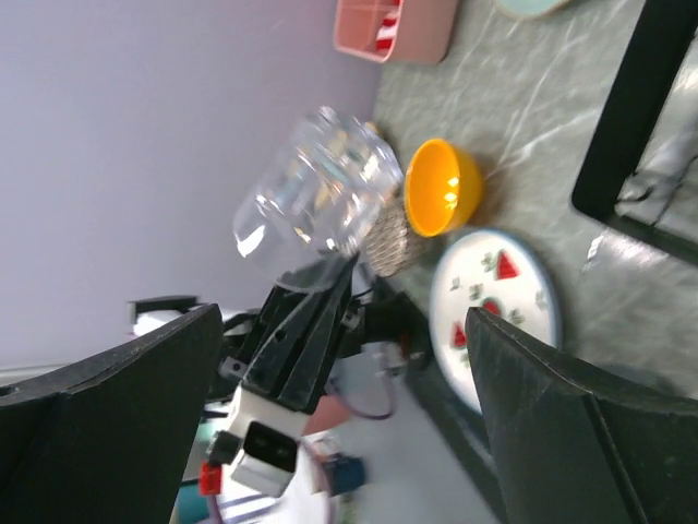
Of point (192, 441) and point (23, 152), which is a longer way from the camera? Point (23, 152) is the more distant one.
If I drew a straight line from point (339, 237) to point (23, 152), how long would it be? Straight line: 667mm.
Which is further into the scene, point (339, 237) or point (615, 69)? I'd go with point (615, 69).
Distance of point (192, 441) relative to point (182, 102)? 705mm or so.
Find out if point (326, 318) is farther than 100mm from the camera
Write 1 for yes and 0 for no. 1
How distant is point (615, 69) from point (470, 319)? Best guess: 318mm.
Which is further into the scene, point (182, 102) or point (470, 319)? Point (182, 102) is farther.
